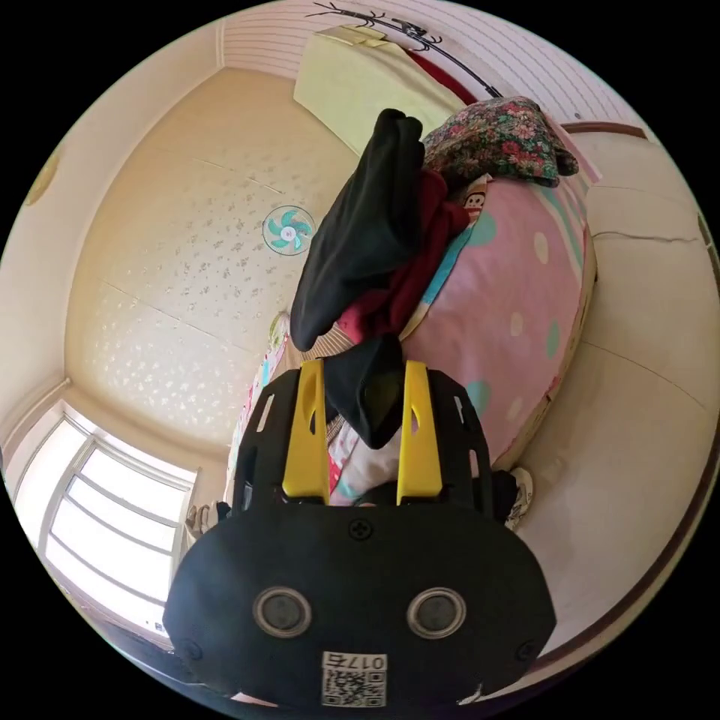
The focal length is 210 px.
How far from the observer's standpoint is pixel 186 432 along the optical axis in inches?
73.76

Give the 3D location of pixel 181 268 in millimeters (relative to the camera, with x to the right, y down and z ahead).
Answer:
(-1540, -848, 1309)

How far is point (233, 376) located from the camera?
6.266 feet

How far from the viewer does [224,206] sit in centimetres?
120.1

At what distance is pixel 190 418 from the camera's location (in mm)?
1859

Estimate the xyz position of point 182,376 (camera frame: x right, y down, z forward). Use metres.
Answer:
(-1.825, 0.093, 1.710)

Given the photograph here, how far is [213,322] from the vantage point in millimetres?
1652

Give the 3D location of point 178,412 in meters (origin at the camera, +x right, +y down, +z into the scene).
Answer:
(-2.012, 0.499, 1.791)

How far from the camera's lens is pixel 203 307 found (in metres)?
1.552

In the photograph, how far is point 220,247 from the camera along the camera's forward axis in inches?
53.91

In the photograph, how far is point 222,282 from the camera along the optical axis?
1.523m

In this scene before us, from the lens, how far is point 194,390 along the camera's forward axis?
5.909 ft
